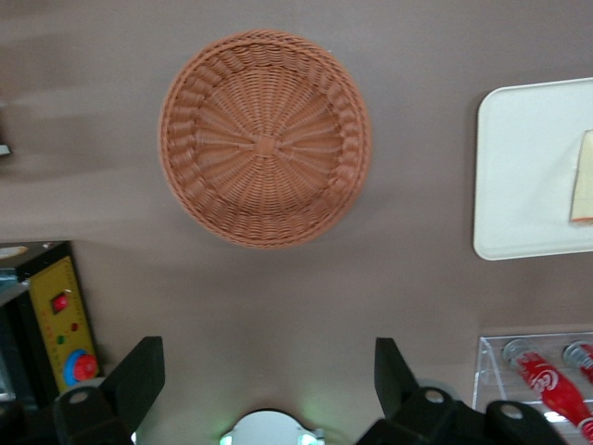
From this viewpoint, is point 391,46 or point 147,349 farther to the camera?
point 391,46

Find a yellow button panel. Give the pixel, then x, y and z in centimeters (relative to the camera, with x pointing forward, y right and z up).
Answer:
[61, 324], at (56.5, -37.6, -15.4)

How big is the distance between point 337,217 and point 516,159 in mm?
291

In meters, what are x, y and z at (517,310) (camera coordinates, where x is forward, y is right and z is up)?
(0.621, 0.380, -0.144)

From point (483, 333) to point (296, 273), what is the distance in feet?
1.153

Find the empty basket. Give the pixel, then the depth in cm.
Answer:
(264, 139), 53.6 cm

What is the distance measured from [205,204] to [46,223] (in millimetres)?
283

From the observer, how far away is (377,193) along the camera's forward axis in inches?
22.26

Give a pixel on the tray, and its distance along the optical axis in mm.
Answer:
(523, 167), 547 mm

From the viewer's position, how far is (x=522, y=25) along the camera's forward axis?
1.615ft

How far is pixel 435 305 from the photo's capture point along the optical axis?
622mm

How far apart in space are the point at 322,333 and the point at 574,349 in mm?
440

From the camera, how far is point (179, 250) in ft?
1.972

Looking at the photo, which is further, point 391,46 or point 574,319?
point 574,319

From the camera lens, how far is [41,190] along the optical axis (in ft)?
1.889

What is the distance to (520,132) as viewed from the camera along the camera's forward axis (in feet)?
1.744

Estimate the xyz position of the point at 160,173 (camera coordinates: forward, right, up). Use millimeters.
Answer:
(564, -217, 84)

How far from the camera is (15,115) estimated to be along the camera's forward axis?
54.3 centimetres

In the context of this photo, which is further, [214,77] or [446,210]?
[446,210]

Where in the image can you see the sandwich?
(584, 176)

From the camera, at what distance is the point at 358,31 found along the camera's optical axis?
19.64 inches
